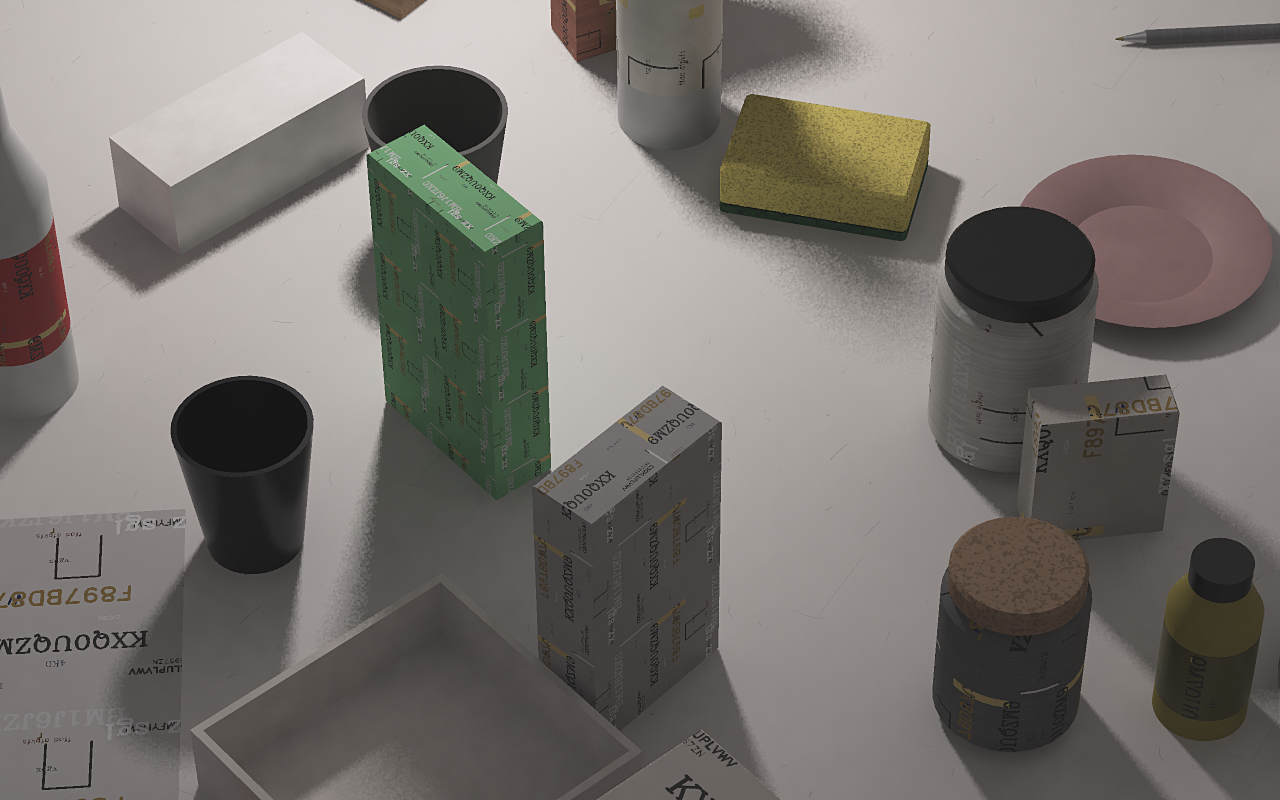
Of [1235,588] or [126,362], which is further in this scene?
[126,362]

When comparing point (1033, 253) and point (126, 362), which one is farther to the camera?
point (126, 362)

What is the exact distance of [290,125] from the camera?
1.969m

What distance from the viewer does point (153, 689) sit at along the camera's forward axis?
1.736 metres

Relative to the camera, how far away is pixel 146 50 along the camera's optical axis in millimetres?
2091

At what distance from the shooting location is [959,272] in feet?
5.800

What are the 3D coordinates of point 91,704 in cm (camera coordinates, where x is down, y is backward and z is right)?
(15.0, -172.9, -27.0)

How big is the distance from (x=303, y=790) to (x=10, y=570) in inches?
8.52

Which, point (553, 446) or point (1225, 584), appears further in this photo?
point (553, 446)

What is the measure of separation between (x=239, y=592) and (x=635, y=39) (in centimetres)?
40.9

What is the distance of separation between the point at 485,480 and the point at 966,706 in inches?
11.57

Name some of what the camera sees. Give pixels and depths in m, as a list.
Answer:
- plate [1161,237]: 1.963 m

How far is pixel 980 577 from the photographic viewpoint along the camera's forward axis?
1651mm

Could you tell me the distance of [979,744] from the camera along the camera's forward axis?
66.89 inches

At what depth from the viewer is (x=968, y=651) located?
1660 mm

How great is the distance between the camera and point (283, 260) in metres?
1.959

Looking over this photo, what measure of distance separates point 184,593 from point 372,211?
0.216 m

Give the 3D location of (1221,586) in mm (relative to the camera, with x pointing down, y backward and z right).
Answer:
(87, -1643, 272)
